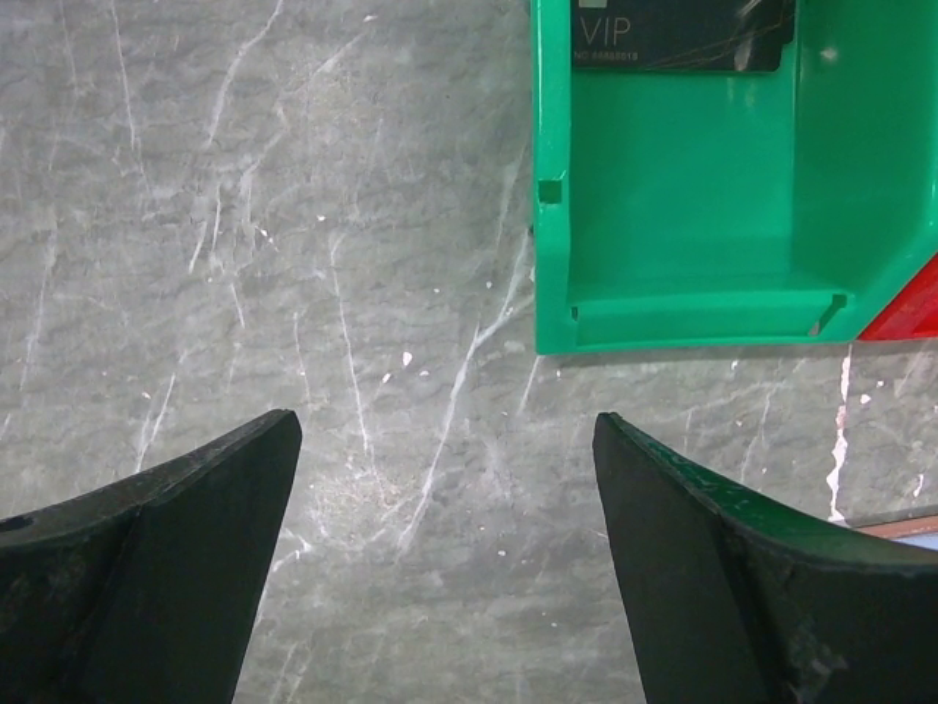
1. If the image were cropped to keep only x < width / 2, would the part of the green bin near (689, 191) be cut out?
yes
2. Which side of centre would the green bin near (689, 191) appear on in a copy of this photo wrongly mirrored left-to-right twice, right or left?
right
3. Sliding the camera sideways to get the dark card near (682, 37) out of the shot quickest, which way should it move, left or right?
left
